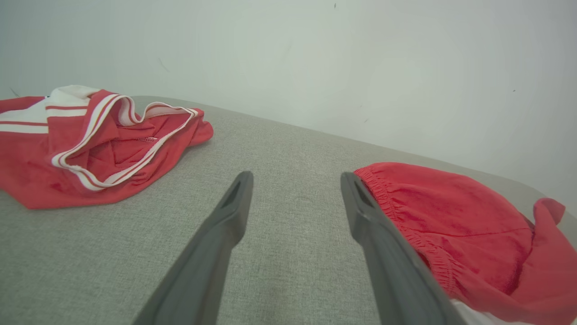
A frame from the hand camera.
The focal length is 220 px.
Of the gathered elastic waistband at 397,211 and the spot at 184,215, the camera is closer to the spot at 184,215.
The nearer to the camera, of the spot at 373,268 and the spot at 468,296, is the spot at 373,268.
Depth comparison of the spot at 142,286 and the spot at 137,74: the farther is the spot at 137,74.
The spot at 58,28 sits 20.3 inches from the camera.
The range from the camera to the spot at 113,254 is 6.7 inches.
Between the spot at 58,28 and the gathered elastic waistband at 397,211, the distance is 34.4 inches.
